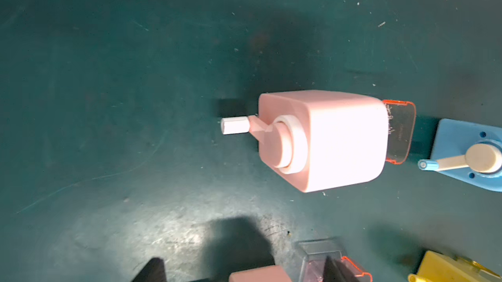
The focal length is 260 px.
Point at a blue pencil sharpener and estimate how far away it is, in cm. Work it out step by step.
Pixel: (498, 159)
Edge pixels: (482, 187), (495, 127)
Span in pixels = √((495 - 482)² + (187 - 127)²) = 61 px
Real span ≈ 5.5 cm
Depth = focal length · real span / span in pixels = 260 · 5.5 / 61 = 23.4 cm
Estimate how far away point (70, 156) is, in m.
0.176
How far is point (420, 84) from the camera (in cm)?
27.8
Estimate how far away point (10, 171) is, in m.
0.166
